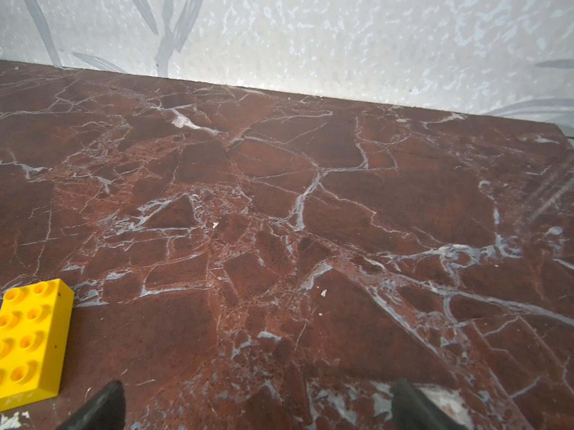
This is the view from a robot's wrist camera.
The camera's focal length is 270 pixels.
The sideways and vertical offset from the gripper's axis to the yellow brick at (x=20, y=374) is 12.8 centimeters to the left and 3.6 centimeters down.
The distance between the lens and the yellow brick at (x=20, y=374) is 14.3 centimeters.
